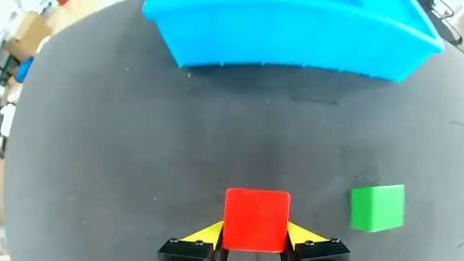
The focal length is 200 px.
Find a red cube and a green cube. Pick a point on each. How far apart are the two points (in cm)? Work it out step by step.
Red cube: pixel (256, 214), depth ≈ 9.3 cm
Green cube: pixel (377, 208), depth ≈ 10.3 cm
Difference across the image ≈ 7.7 cm
Depth difference = 10.3 - 9.3 = 1.0 cm
Distance = √(difference across the image² + depth difference²) = √(7.7² + 1.0²) = 7.8 cm
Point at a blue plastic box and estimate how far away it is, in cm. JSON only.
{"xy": [292, 23], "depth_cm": 10.5}
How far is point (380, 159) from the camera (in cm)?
13.9
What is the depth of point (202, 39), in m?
0.121
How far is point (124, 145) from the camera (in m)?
0.136
